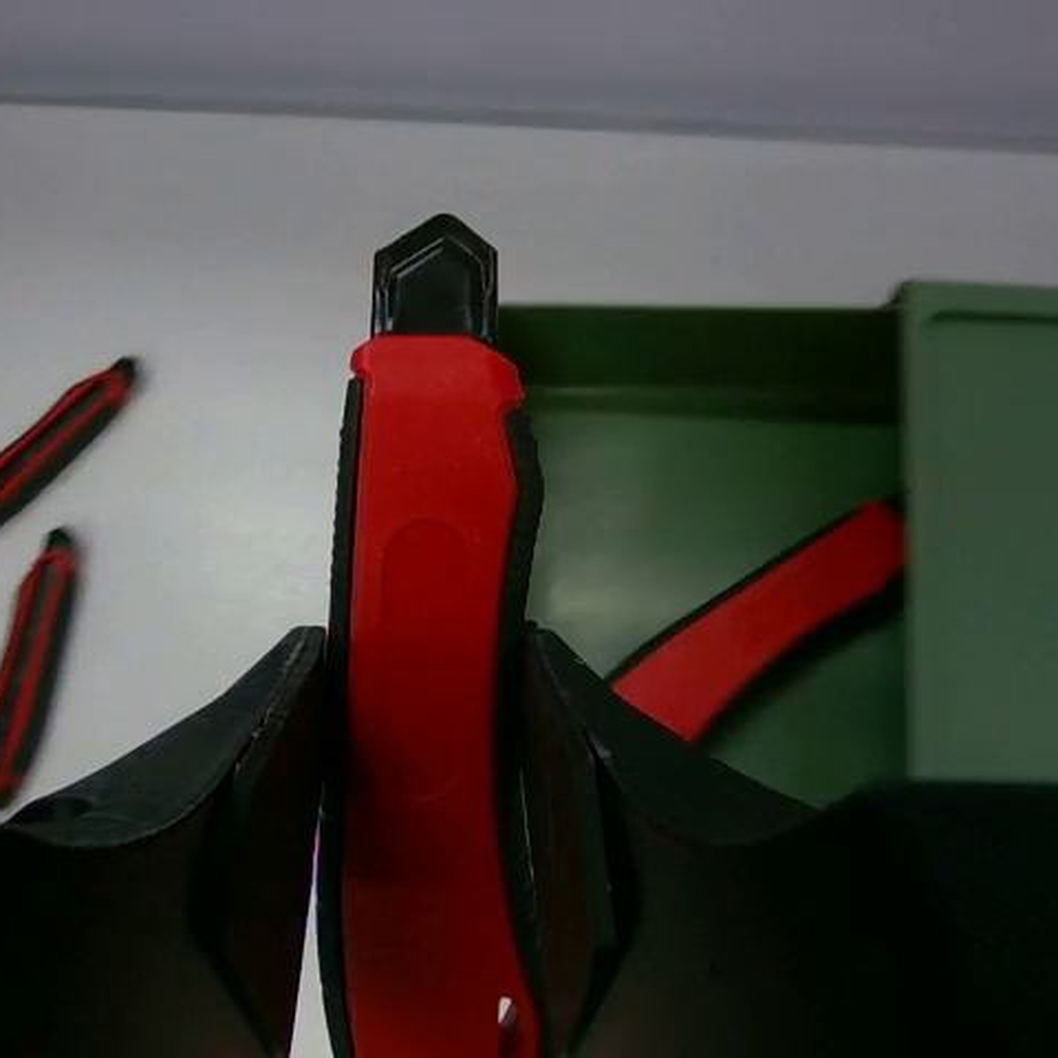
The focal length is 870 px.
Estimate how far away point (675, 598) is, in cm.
31.1
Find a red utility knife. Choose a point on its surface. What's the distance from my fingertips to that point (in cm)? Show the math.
Where the fingertips would meet: at (420, 647), depth ≈ 14.9 cm
Red utility knife: at (439, 472), depth ≈ 13.3 cm
Ahead = object depth − fingertip depth = 13.3 − 14.9 = -1.6 cm
Right of the fingertips ≈ 0.3 cm
Down from the fingertips ≈ -2.9 cm
Distance = √(ahead² + right² + down²) = √((-1.6)² + 0.3² + (-2.9)²) = 3.3 cm
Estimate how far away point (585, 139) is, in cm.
55.5
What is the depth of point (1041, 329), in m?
0.251
